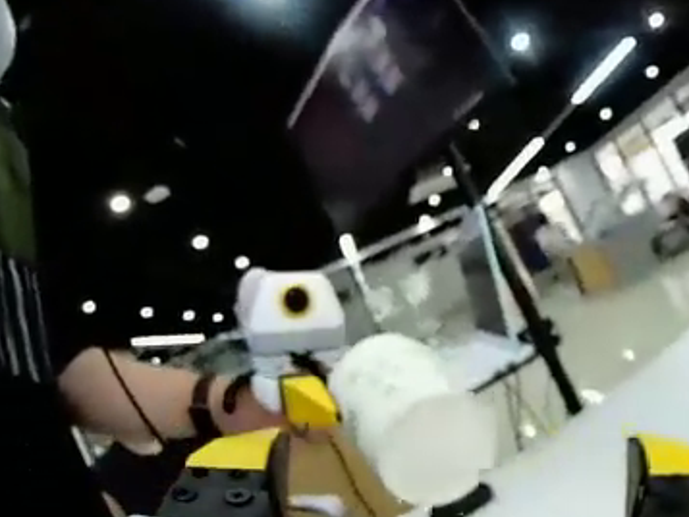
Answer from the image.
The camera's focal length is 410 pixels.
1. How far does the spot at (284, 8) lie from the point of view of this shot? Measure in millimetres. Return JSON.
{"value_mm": 2187}
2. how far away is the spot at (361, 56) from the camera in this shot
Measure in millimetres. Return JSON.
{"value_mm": 727}
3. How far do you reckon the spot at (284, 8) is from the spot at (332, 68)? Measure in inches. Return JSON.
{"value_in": 71.4}
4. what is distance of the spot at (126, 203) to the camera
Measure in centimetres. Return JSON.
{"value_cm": 304.7}
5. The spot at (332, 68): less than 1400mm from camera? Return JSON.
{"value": true}
